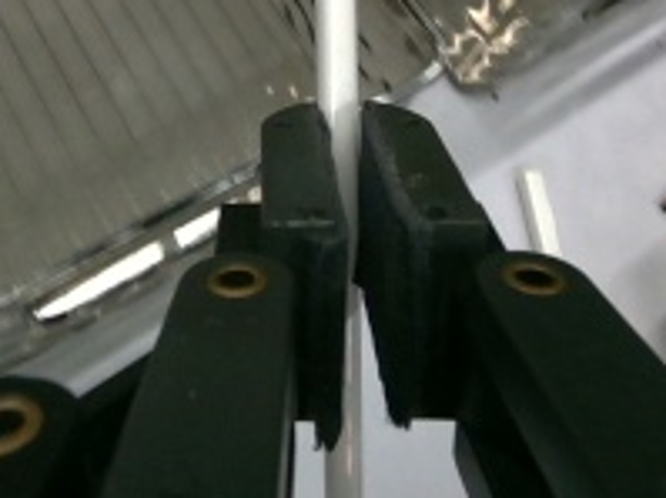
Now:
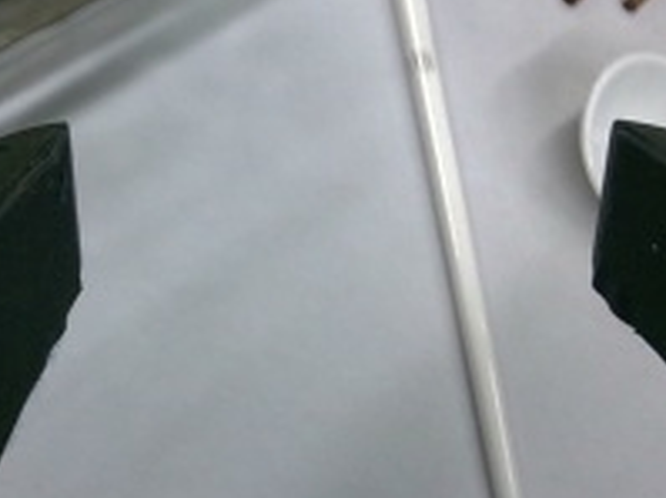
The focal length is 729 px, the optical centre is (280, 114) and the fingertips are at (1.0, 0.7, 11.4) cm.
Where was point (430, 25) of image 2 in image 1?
[555, 231]
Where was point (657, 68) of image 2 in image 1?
out of view
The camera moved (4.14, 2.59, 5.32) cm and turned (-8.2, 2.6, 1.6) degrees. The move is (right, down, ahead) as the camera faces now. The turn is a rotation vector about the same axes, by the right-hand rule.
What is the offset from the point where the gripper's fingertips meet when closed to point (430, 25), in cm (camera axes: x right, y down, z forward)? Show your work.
Same point in image 1: (555, 231)
Lens distortion: small
Without the rotation = (555, 231) rotated by (8.2, -2.6, -1.6) degrees = (516, 118)
Parallax in y = 118 - 25 = 93 px
Pixels from centre = 118 - 114 = 4 px
Depth = (focal length * move down - pixels from centre * move ahead) / parallax = (729 * 2.59 - 4 * 5.32) / 93 = (1888.11 - 21.28) / 93 = 1866.83 / 93 = 20.1 cm
Right of the camera = (x - centre x) * depth / focal length = (430 - 280) * 20.1 / 729 = 4.1 cm
Down from the camera = (y - centre y) * depth / focal length = (25 - 114) * 20.1 / 729 = -2.5 cm
Offset = (right, down, depth) - fingertips = (4.1, -2.5, 20.1) - (1.0, 0.7, 11.4) = (3.1, -3.2, 8.7) cm
Would closing now pinch that exact spot? no
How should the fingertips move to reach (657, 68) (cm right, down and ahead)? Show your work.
Same point in image 1: out of view, so can't triangulate
Depth by eye ~ 18.2 cm
Right of the camera = (x - centre x) * depth / focal length = (657 - 280) * 18.2 / 729 = 9.4 cm
Down from the camera = (y - centre y) * depth / focal length = (68 - 114) * 18.2 / 729 = -1.1 cm
Offset = (right, down, depth) - fingertips = (9.4, -1.1, 18.2) - (1.0, 0.7, 11.4) = (8.4, -1.8, 6.8) cm
Would closing now pinch that exact spot? no
